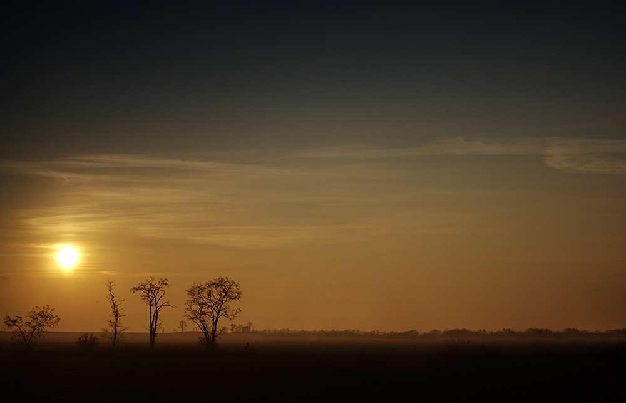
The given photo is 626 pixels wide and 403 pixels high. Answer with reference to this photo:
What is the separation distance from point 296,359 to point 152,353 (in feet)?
69.1

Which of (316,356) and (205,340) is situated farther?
(205,340)

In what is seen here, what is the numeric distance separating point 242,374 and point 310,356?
866 inches

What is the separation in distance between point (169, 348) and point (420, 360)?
1522 inches

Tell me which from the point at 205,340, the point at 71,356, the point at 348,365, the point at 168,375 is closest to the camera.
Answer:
the point at 168,375

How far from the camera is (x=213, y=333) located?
243 feet

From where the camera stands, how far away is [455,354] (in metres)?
63.8

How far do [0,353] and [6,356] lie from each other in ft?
17.6

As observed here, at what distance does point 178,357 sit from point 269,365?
1474cm

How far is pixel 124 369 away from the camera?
1937 inches

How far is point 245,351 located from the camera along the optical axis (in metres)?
70.8

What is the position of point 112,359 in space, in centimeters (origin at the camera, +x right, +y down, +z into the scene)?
(-2415, 1899, 5994)

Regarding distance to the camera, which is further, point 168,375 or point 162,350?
point 162,350

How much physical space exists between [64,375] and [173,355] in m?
20.7

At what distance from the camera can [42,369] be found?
161 feet

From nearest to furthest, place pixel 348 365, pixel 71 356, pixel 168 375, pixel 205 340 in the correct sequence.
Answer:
pixel 168 375
pixel 348 365
pixel 71 356
pixel 205 340

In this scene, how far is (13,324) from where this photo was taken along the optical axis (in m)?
79.6

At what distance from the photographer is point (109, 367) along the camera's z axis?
2012 inches

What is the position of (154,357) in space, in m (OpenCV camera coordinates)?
(-19.62, 19.27, 61.56)

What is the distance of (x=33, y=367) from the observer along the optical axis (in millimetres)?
50594

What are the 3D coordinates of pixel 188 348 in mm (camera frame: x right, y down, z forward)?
(-19076, 22488, 76438)

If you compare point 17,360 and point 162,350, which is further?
point 162,350

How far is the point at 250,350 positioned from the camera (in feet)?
254
